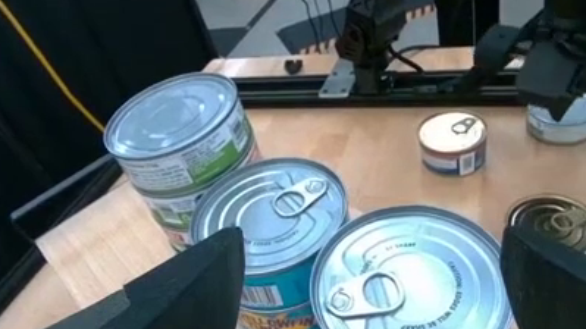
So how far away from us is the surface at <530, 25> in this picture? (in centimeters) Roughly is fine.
50
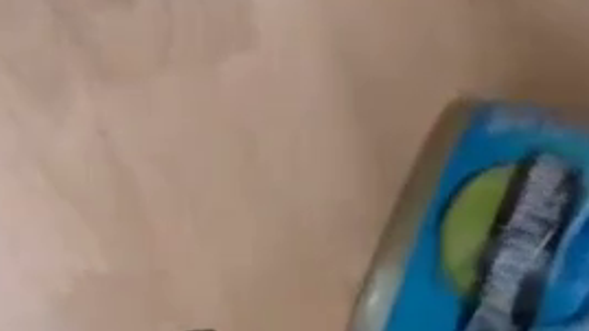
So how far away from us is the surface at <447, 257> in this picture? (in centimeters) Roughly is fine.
9
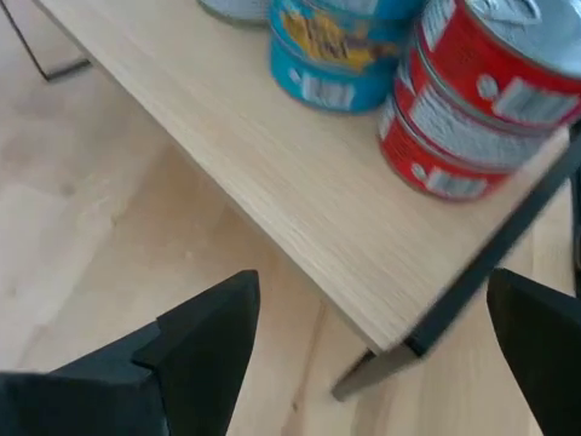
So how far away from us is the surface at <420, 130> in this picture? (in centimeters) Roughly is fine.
18
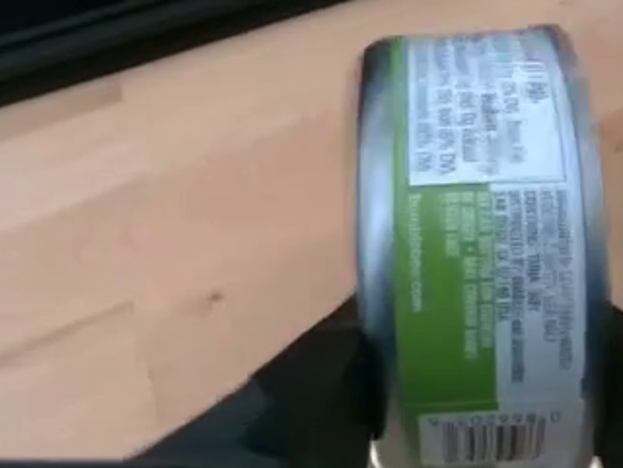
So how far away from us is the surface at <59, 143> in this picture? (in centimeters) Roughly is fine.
27
